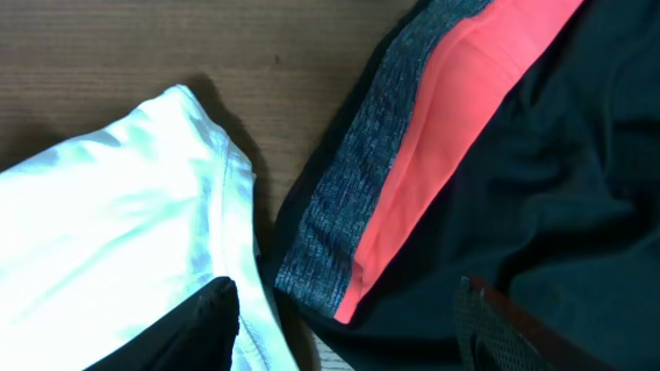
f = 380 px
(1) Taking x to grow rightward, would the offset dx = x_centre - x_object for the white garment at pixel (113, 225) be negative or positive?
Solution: positive
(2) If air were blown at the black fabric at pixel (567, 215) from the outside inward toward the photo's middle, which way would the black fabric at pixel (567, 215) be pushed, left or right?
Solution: left
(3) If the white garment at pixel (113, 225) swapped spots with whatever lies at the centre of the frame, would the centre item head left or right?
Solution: left
